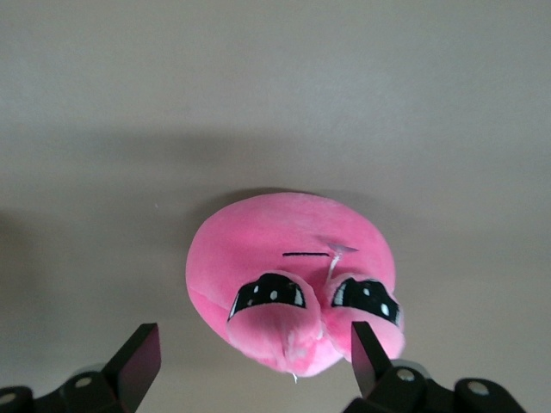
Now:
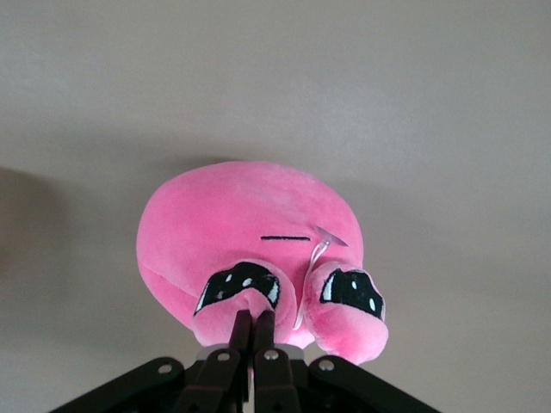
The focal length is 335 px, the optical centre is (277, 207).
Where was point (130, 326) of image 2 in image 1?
hidden
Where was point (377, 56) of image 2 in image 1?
[362, 14]
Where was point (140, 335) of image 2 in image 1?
hidden
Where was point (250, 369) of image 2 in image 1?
on the gripper
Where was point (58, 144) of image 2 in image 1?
[5, 170]
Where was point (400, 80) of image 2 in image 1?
[393, 40]
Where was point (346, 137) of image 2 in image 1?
[337, 117]
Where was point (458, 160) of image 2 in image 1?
[472, 127]
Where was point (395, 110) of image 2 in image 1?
[391, 77]
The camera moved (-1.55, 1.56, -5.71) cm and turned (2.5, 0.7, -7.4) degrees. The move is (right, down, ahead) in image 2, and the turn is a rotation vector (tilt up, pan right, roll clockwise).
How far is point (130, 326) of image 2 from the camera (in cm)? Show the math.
In image 1: hidden, so can't triangulate
Depth by eye ≈ 45.1 cm
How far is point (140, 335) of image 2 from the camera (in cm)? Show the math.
In image 1: hidden, so can't triangulate
Depth by eye ≈ 45.4 cm
